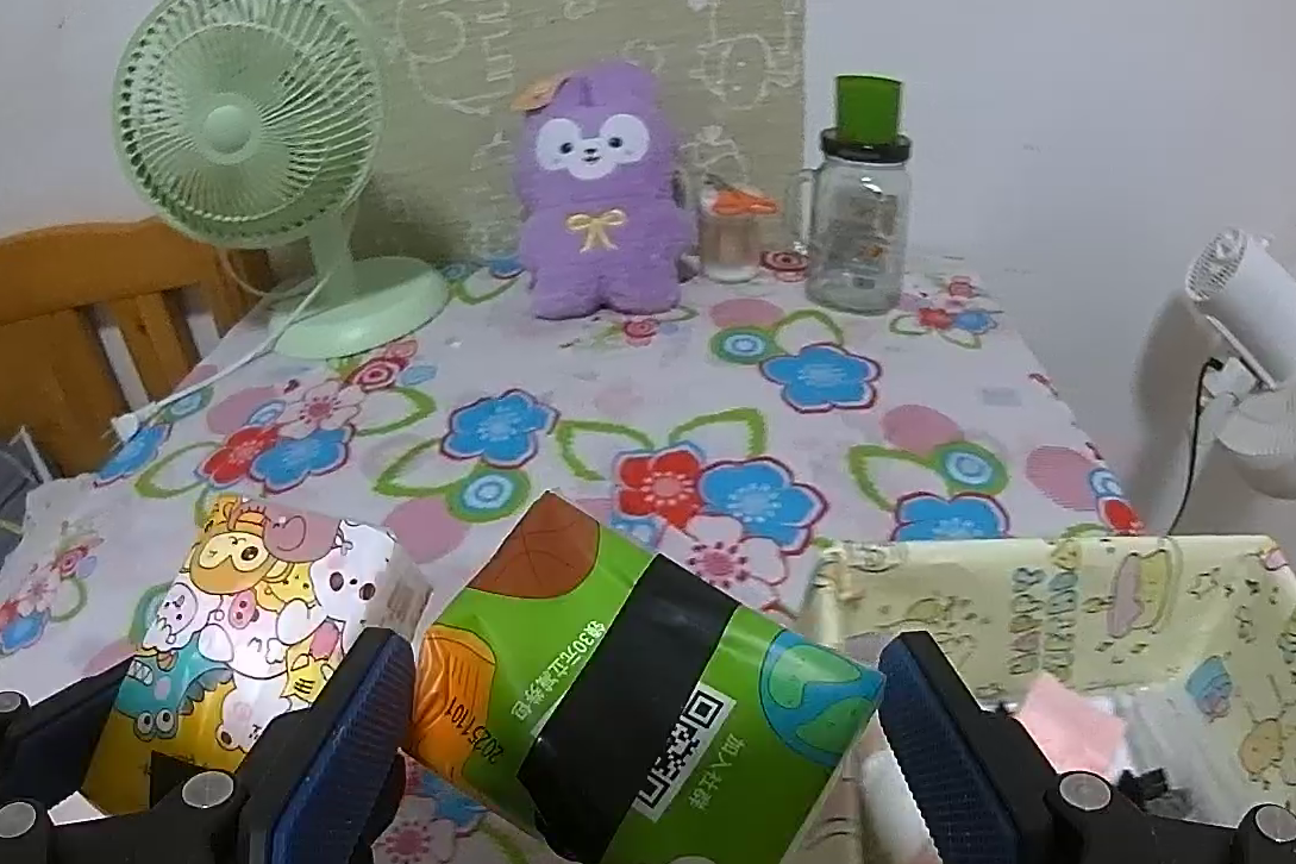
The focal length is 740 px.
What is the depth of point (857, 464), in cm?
42.2
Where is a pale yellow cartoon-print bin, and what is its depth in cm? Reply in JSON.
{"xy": [1112, 613], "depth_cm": 23.3}
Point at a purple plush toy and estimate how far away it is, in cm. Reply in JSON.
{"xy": [602, 237], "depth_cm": 56.0}
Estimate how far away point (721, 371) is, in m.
0.513
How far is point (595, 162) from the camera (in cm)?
55.7
